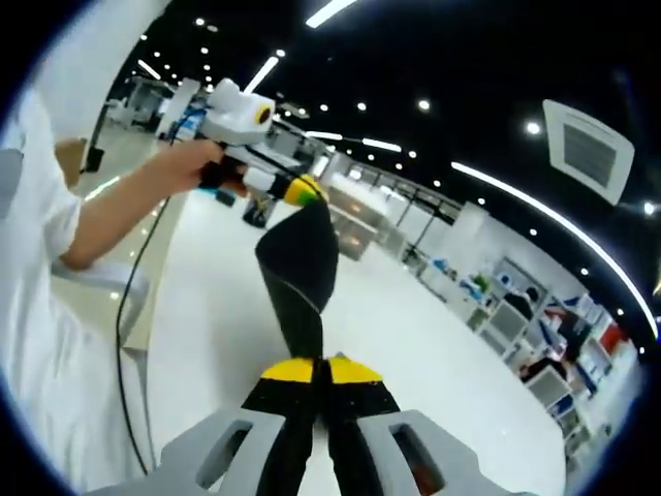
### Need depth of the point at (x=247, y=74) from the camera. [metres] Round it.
I'd say 3.79 metres.

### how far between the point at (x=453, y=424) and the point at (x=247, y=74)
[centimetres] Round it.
Looks like 634 centimetres.

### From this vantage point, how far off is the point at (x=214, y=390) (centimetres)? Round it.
Roughly 17 centimetres from the viewpoint.

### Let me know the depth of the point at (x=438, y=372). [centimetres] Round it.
The point at (x=438, y=372) sits about 40 centimetres away.

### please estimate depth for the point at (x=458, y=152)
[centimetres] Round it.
It's about 322 centimetres away.

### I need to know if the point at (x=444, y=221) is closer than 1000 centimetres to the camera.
yes

